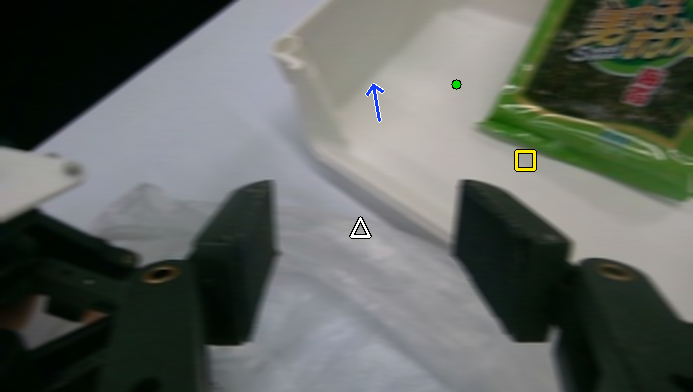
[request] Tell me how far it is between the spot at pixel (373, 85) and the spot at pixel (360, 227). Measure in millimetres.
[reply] 131 millimeters
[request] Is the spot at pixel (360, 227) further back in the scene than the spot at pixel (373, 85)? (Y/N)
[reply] N
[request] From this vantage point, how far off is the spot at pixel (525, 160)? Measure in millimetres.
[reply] 228 millimeters
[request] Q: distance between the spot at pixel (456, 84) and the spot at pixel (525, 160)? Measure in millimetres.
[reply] 86 millimeters
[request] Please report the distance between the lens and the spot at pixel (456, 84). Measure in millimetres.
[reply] 277 millimeters
